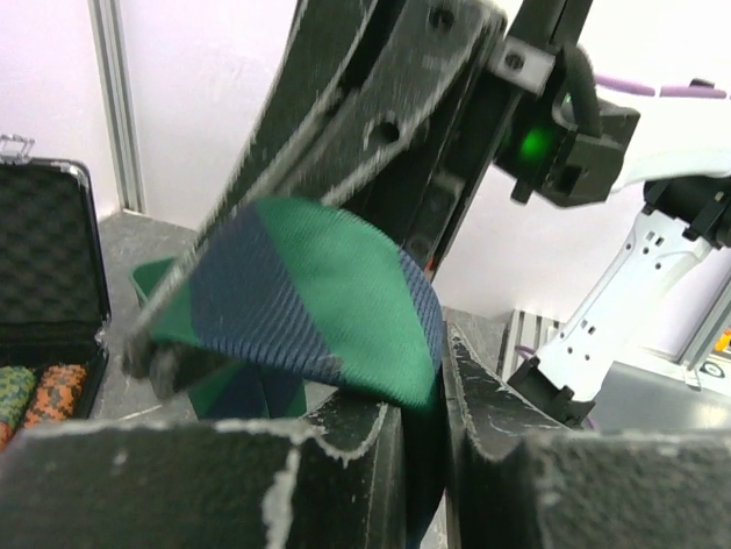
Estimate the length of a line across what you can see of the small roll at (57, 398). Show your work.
Physical size ≈ 4.1 cm
Edges: (36, 389), (75, 406)
Apparent size = √((75 - 36)² + (406 - 389)²) = 43 px
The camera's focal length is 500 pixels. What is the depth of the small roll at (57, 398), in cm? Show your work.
Distance from the camera = focal length × physical size / apparent size = 500 × 4.1 / 43 = 47.7 cm
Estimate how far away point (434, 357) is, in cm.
10.3
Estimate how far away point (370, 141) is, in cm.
13.1
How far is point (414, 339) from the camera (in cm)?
9.9
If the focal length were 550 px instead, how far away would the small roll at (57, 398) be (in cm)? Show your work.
Distance from the camera = focal length × physical size / apparent size = 550 × 4.1 / 43 = 52.4 cm
